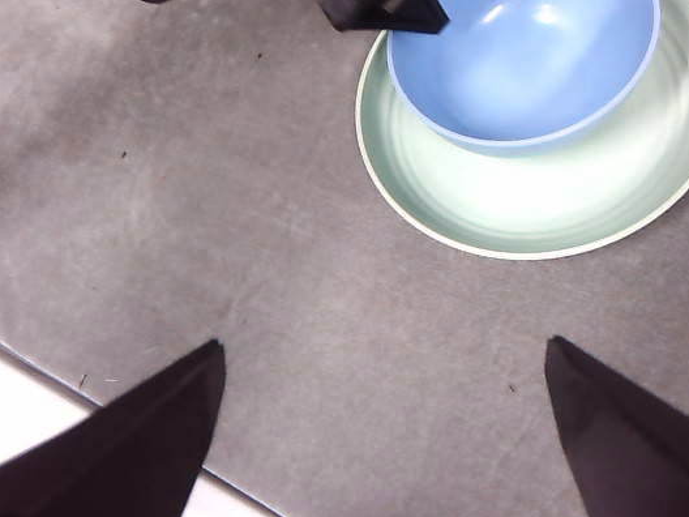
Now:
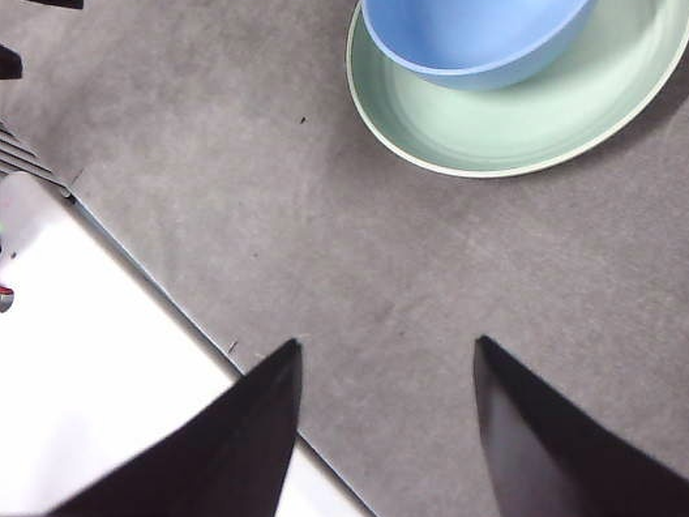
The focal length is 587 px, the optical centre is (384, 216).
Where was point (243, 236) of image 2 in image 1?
[79, 274]
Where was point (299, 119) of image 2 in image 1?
[120, 154]
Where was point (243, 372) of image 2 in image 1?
[100, 402]
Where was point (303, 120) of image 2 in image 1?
[124, 154]
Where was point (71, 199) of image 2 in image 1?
out of view
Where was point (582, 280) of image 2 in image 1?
[387, 236]
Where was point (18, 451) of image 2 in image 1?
out of view
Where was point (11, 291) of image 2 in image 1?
out of view
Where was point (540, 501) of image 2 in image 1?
on the gripper
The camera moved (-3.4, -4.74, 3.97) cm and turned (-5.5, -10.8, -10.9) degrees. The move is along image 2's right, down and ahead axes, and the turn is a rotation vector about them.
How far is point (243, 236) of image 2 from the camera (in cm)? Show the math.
In image 1: (79, 274)
Lens distortion: small
With the camera's turn undone = (79, 274) rotated by (5.5, 10.8, 10.9) degrees = (208, 171)
Parallax in y = 171 − 236 = -65 px
Pixels from centre = 171 − 216 = -45 px
Depth = (focal length × move down − pixels from centre × move ahead) ÷ parallax = (587 × (-4.74) − (-45) × 3.97) ÷ (-65) = (-2782.38 − (-178.65)) ÷ (-65) = -2603.73 ÷ (-65) = 40.1 cm
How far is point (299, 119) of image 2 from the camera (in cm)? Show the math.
In image 1: (120, 154)
Lens distortion: small
With the camera's turn undone = (120, 154) rotated by (5.5, 10.8, 10.9) degrees = (261, 65)
Parallax in y = 65 − 119 = -54 px
Pixels from centre = 65 − 216 = -151 px
Depth = (focal length × move down − pixels from centre × move ahead) ÷ parallax = (587 × (-4.74) − (-151) × 3.97) ÷ (-54) = (-2782.38 − (-599.47)) ÷ (-54) = -2182.91 ÷ (-54) = 40.4 cm
